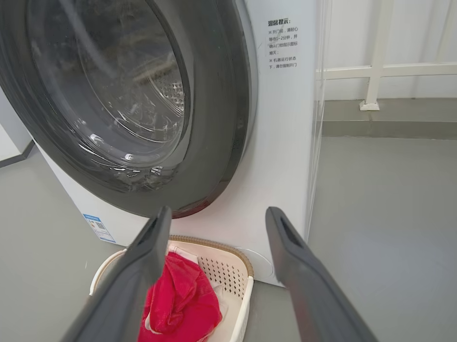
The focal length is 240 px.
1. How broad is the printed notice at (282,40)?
31 mm.
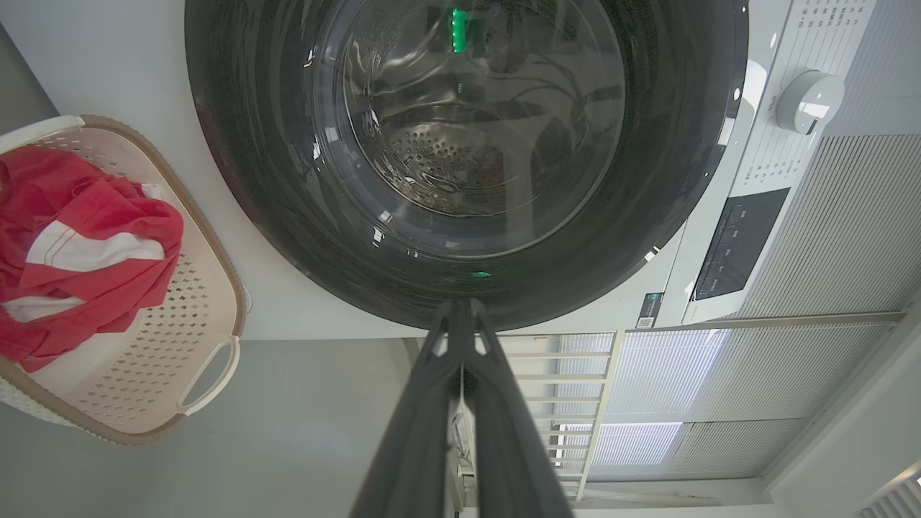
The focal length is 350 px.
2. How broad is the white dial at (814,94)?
51 mm.
